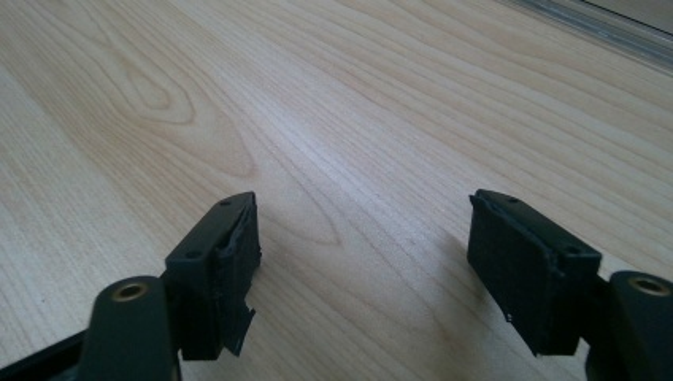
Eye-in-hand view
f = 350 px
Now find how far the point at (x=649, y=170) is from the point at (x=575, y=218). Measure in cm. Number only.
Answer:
3.8
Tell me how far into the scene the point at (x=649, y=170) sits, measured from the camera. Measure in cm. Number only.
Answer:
12.2
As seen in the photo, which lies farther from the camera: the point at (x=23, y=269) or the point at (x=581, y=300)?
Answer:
point at (x=23, y=269)
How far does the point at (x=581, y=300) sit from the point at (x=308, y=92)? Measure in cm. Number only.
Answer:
11.5
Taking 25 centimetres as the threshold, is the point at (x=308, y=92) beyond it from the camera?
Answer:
No.
